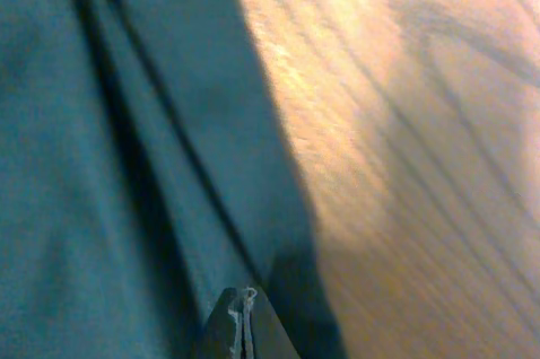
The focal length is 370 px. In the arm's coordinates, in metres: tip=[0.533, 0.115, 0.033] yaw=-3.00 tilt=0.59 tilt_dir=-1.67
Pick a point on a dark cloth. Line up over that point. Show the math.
Dark cloth: pixel (92, 195)
Where the gripper would land: (223, 291)
Gap right in the image ≈ -0.048 m
Gap up in the image ≈ 0.033 m
Image right, in the arm's axes = (cos(yaw), sin(yaw)) = (cos(-3.00), sin(-3.00)) = (-0.990, -0.141)
Image up, in the arm's axes = (-sin(yaw), cos(yaw)) = (0.141, -0.990)
Move = gap right × image right + gap up × image up = -0.048 × (-0.990, -0.141) + 0.033 × (0.141, -0.990) = (0.052, -0.026) m
Target = tip + move = (0.533, 0.115) + (0.052, -0.026) = (0.585, 0.089) m
Distance to move = √(0.052² + (-0.026)²) = 0.058 m
Lined up already (within 0.02 m)? 0.058 ≥ 0.02, so no
